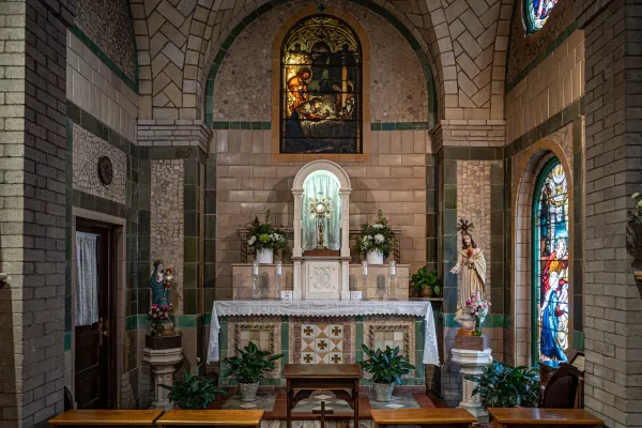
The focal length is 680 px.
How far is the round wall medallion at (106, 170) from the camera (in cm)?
850.0
